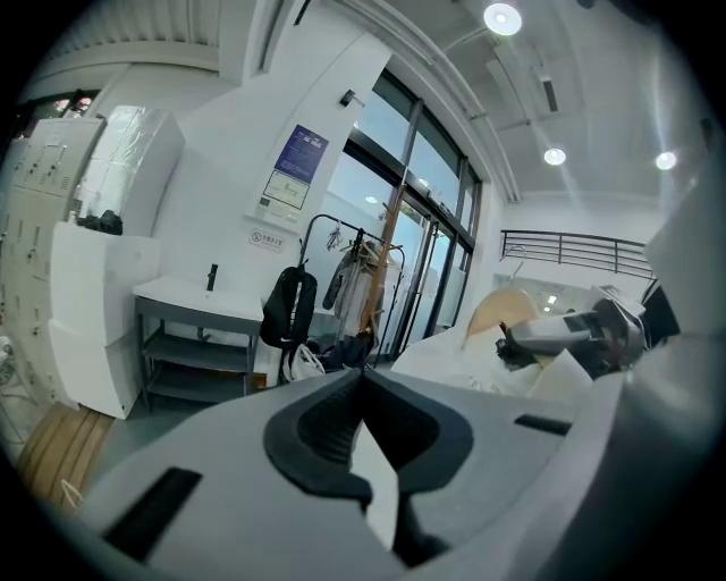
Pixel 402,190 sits 93.4 centimetres from the camera.
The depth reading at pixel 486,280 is 367.9 centimetres.
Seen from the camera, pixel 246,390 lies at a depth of 91.3 centimetres.
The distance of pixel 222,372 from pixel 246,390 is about 31.5 centimetres.
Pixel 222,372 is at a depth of 101.6 centimetres.
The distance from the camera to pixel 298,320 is 108.4 centimetres.
